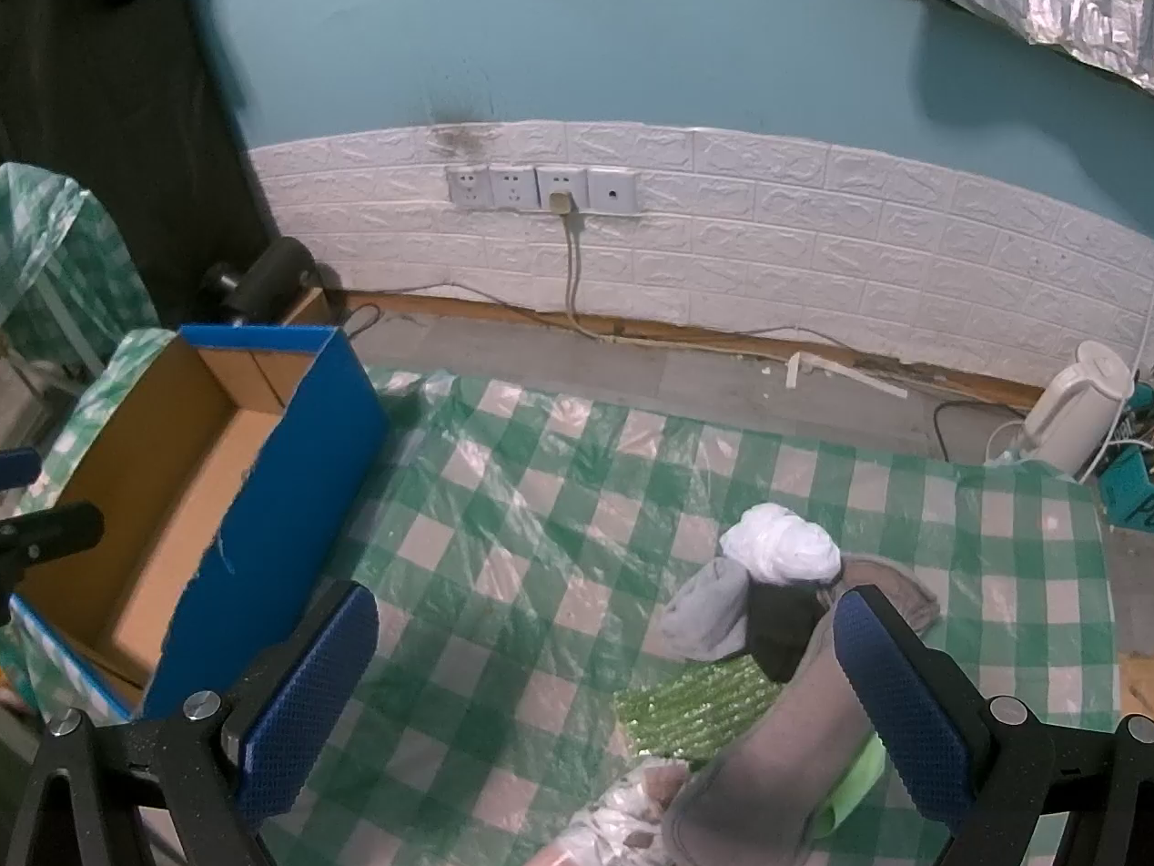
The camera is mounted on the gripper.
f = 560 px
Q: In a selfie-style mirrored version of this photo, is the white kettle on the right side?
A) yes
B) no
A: B
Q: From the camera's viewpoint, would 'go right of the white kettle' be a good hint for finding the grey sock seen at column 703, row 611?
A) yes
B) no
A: B
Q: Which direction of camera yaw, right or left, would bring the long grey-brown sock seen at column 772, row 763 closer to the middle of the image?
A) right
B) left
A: A
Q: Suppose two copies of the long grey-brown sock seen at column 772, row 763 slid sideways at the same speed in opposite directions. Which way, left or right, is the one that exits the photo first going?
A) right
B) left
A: A
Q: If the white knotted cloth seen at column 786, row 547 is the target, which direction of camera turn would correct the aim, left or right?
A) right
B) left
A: A
